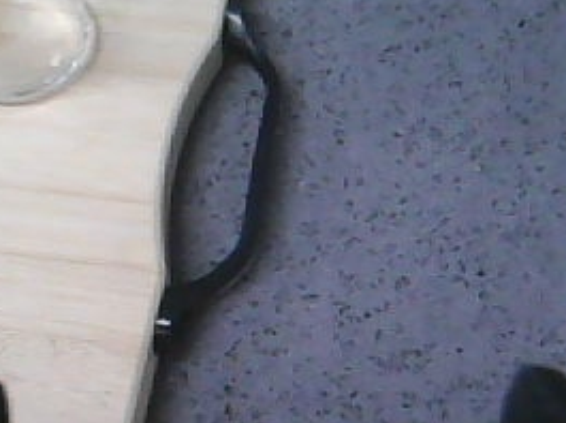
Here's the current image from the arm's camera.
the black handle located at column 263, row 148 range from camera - 29.7 centimeters.
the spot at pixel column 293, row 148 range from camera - 30.7 centimeters.
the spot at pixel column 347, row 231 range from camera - 29.3 centimeters.
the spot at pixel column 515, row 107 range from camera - 31.1 centimeters.
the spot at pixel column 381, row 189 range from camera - 29.9 centimeters.
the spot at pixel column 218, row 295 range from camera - 28.5 centimeters.
